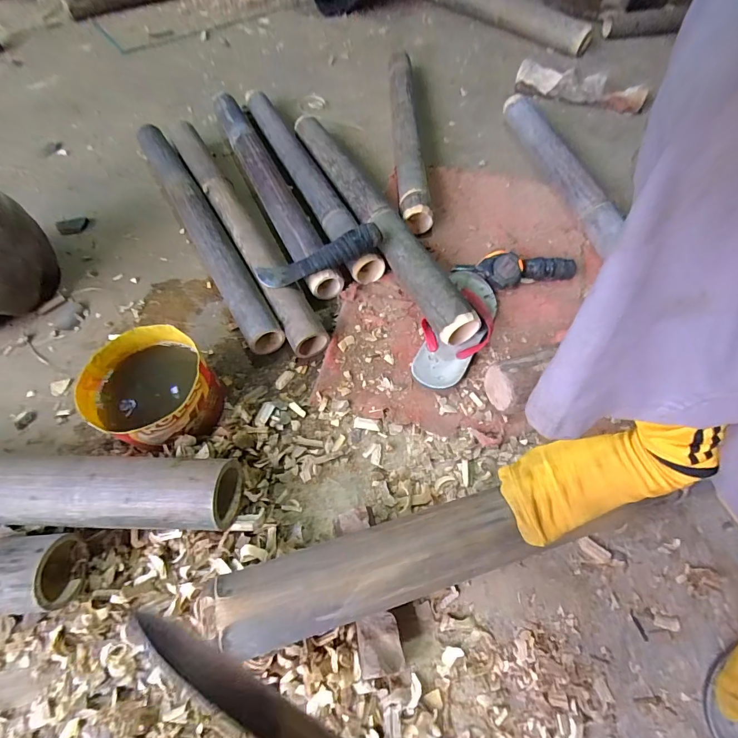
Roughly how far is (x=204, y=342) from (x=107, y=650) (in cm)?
39.8

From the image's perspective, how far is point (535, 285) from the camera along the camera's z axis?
66.8cm

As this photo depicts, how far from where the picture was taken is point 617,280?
7.46 inches

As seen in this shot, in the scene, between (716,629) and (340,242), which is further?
(340,242)

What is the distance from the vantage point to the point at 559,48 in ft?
3.215

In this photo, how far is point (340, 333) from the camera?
629 mm

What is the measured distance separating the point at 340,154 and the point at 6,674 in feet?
2.890

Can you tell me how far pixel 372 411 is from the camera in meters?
0.563

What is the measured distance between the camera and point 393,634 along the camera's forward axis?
0.415 m

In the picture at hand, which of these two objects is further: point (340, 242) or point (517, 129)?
point (517, 129)

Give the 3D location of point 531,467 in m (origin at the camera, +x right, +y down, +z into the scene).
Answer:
(0.176, 0.107, 0.433)

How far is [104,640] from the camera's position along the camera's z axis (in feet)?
1.371

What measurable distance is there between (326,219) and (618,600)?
681mm

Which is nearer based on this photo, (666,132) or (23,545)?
(666,132)

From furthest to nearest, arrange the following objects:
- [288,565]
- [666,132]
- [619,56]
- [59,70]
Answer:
[59,70]
[619,56]
[288,565]
[666,132]

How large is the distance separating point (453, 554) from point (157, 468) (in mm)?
328

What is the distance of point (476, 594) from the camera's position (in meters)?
0.459

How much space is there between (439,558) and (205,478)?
25.7 centimetres

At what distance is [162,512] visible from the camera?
1.390 feet

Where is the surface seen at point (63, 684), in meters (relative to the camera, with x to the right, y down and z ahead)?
(-0.314, 0.324, 0.412)

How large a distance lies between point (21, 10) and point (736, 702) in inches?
90.68

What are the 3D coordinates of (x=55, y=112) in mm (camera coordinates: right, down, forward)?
(-802, -655, 1025)

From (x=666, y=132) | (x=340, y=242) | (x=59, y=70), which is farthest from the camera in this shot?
(x=59, y=70)
